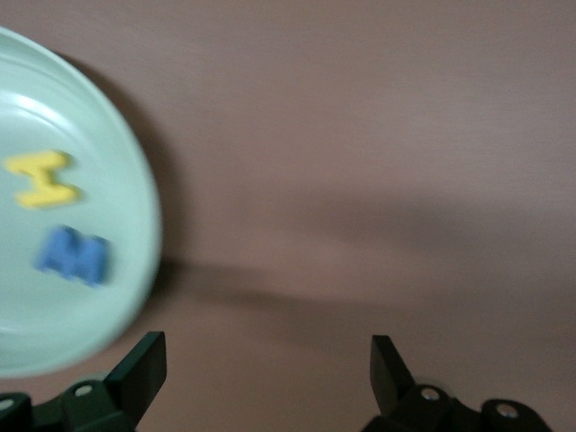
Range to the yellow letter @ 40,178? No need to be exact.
Somewhere near 0.20 m.
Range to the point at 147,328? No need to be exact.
Somewhere near 0.24 m.
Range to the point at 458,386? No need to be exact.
Somewhere near 0.26 m.
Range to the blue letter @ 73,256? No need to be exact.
Somewhere near 0.21 m.
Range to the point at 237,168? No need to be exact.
Somewhere near 0.22 m.
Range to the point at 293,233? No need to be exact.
Somewhere near 0.23 m.
